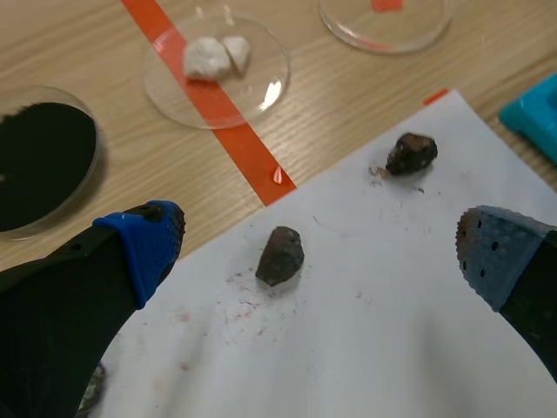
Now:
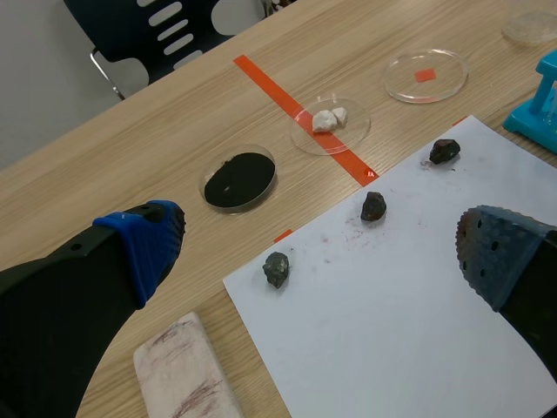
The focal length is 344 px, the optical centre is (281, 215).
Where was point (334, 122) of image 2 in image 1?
[225, 64]
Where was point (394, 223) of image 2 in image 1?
[316, 287]
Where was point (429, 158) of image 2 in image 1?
[385, 165]
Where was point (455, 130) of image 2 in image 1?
[429, 114]
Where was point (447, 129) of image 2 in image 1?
[416, 110]
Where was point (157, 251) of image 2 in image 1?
on the gripper
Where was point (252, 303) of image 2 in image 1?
out of view
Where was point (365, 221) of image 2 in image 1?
[264, 284]
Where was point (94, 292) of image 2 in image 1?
on the gripper
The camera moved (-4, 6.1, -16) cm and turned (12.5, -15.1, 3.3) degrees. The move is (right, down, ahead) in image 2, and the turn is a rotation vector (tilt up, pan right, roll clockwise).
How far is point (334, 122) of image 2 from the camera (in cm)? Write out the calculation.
Same point in image 1: (225, 64)
Lens distortion: small
Corrected for the turn = (225, 64) rotated by (-12.5, 15.1, -3.3) degrees = (311, 149)
Disparity in y = 149 - 122 = 27 px
Pixels from centre = 149 - 215 = -66 px
Depth = (focal length * move down - pixels from centre * move ahead) / disparity = (344 * 6.1 - (-66) * (-16)) / 27 = (2098.4 - 1056) / 27 = 1042.4 / 27 = 38.6 cm
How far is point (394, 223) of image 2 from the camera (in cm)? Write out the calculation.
Same point in image 1: (316, 287)
Lens distortion: small
Corrected for the turn = (316, 287) rotated by (-12.5, 15.1, -3.3) degrees = (427, 374)
Disparity in y = 374 - 223 = 151 px
Pixels from centre = 374 - 215 = 159 px
Depth = (focal length * move down - pixels from centre * move ahead) / disparity = (344 * 6.1 - 159 * (-16)) / 151 = (2098.4 - (-2544)) / 151 = 4642.4 / 151 = 30.7 cm
